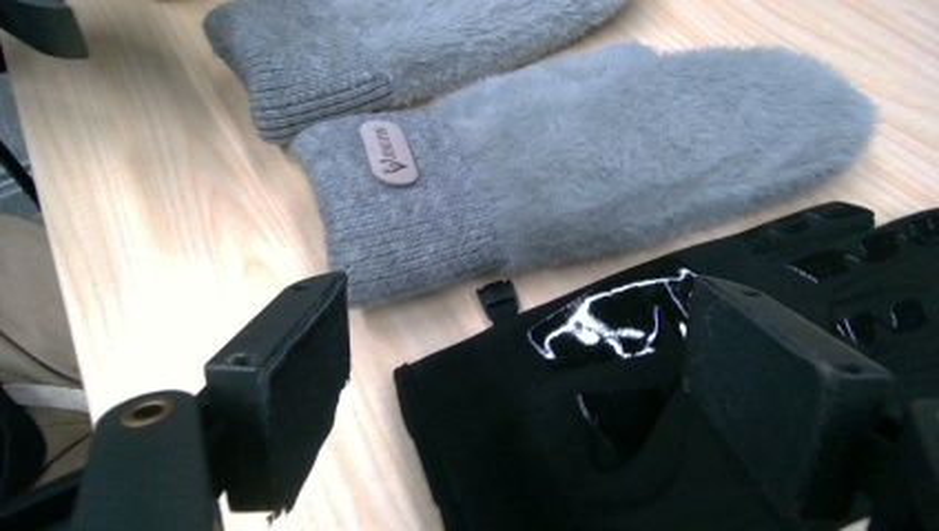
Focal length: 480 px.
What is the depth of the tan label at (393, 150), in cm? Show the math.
Real size ≈ 1.7 cm
Opposite edges: (367, 160), (409, 145)
Size in the image = √((409 − 367)² + (160 − 145)²) = 45 px
Depth = focal length × real size / size in the image = 480 × 1.7 / 45 = 18.1 cm
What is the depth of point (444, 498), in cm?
13.5
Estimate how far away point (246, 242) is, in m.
0.200
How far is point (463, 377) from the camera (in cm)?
15.7
